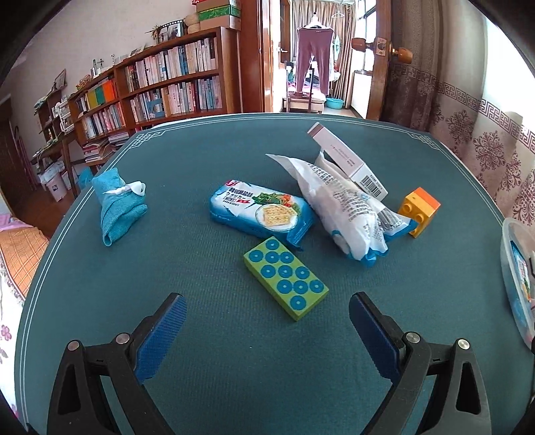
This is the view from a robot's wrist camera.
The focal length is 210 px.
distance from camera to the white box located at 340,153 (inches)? 7.0
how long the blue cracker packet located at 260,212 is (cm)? 9.1
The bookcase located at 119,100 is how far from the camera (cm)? 91.9
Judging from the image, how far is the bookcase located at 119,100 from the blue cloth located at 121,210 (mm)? 1494
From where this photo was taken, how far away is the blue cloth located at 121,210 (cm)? 16.3
